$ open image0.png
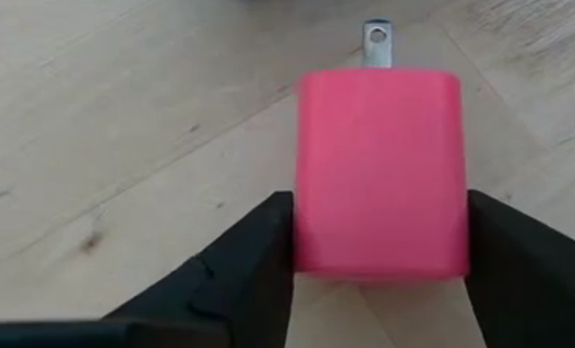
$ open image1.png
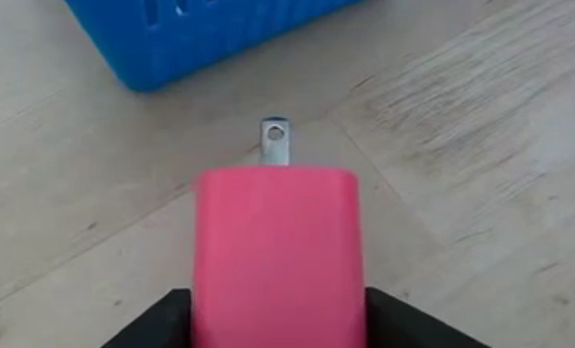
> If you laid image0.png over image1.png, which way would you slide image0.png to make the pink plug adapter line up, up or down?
Down
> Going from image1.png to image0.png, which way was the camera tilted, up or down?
Down
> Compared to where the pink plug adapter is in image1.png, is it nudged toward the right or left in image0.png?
Right
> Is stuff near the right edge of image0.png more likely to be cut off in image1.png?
No
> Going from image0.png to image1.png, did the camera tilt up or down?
Up
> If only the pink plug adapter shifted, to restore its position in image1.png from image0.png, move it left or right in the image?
Left
